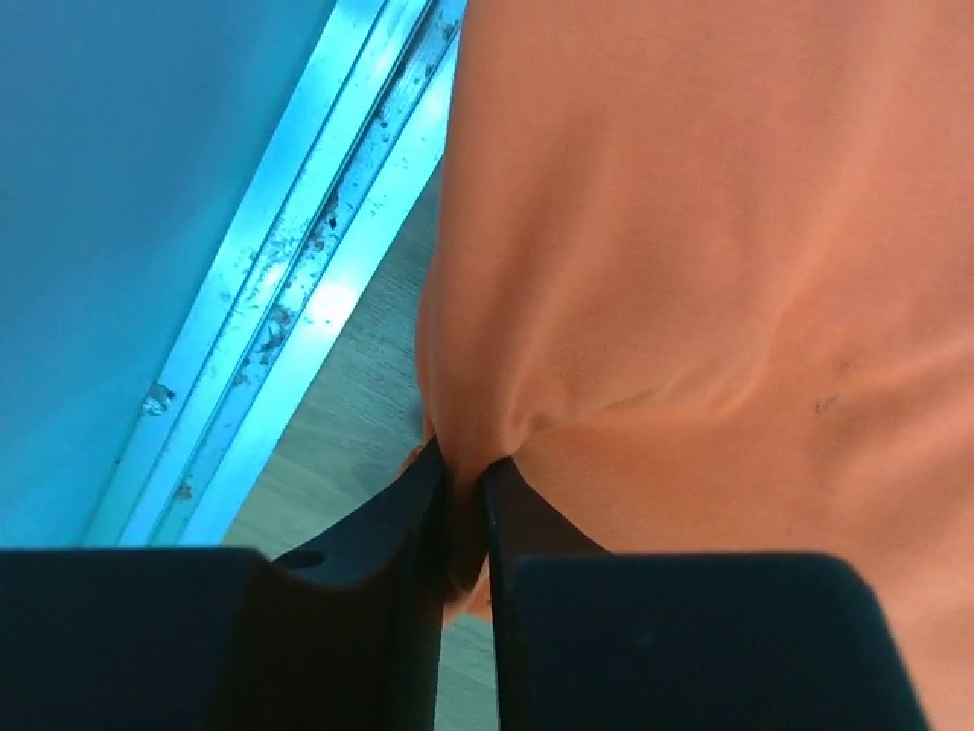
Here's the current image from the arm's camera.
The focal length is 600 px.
(1) Distance of the cloth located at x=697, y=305 from the gripper fingertips in centimeters?
Solution: 6 cm
